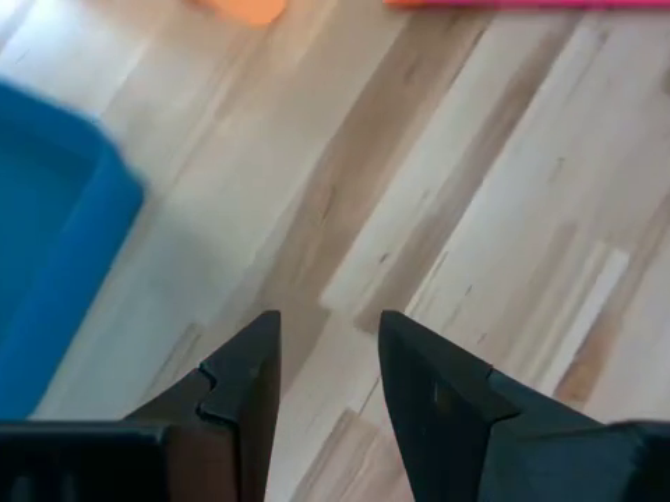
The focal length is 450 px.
[INFO] point (x=177, y=356) range from camera: 24.9 cm
[INFO] deeper of point (x=454, y=346) and point (x=628, y=371): Point (x=628, y=371)
[INFO] distance between point (x=85, y=215) and point (x=177, y=356): 9.2 cm
[INFO] camera-to-point (x=612, y=402) distance: 24.7 cm
[INFO] less depth (point (x=85, y=215) vs point (x=623, y=286)): Point (x=85, y=215)
[INFO] 3D distance between point (x=454, y=346) and point (x=628, y=371): 21.4 cm
